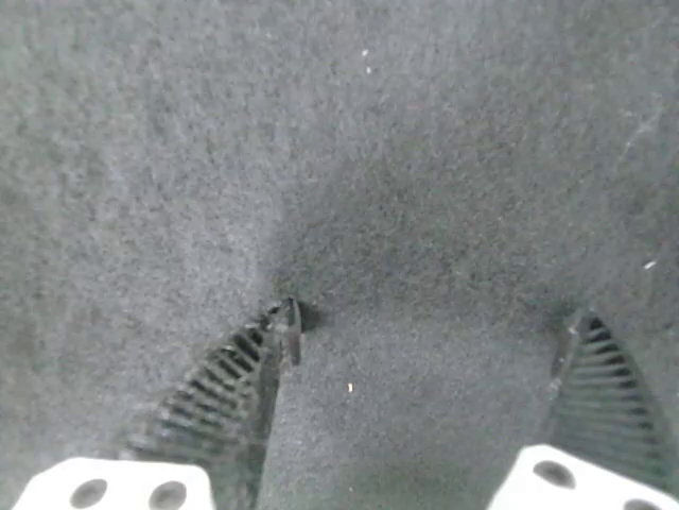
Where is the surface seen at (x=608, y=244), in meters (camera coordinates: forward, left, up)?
(0.116, -0.065, 0.001)

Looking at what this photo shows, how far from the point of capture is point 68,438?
0.134 metres

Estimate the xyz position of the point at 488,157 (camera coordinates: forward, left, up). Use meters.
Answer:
(0.107, -0.034, 0.020)

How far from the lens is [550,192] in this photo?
0.110 meters

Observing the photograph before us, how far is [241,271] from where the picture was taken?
0.380 feet

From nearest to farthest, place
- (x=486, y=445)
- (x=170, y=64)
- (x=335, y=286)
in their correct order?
1. (x=170, y=64)
2. (x=335, y=286)
3. (x=486, y=445)

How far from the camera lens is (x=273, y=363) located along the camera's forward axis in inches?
3.96

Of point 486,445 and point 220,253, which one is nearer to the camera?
point 220,253

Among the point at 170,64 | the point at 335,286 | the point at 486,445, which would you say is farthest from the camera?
the point at 486,445

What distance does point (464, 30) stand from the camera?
0.097m

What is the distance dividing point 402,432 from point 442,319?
0.037 metres

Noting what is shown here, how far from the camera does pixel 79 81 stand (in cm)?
9.9

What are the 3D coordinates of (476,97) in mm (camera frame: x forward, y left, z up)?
(102, -30, 32)

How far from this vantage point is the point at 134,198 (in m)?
0.109

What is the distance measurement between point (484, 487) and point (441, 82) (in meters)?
0.117

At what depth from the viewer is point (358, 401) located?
0.431ft

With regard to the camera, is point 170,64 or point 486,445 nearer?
point 170,64

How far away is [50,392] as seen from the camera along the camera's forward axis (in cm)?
12.8

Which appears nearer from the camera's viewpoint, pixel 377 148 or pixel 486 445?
pixel 377 148

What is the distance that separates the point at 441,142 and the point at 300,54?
0.035 m

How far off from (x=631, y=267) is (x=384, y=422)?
0.075 m

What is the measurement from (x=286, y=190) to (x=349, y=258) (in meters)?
0.022

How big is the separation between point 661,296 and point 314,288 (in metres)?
0.087
